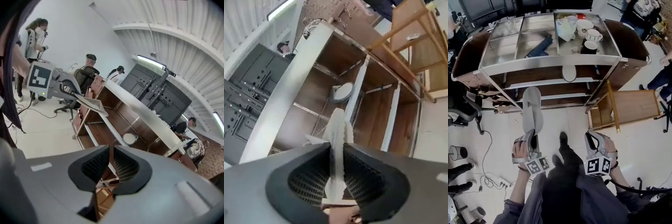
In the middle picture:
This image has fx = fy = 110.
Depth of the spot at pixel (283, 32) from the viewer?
Roughly 3.732 meters.

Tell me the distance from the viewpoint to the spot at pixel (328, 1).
Roughly 2.386 meters.

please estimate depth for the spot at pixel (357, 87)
Roughly 0.521 meters.

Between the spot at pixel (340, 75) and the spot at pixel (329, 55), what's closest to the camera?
The spot at pixel (329, 55).

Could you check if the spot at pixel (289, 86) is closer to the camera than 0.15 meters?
No.

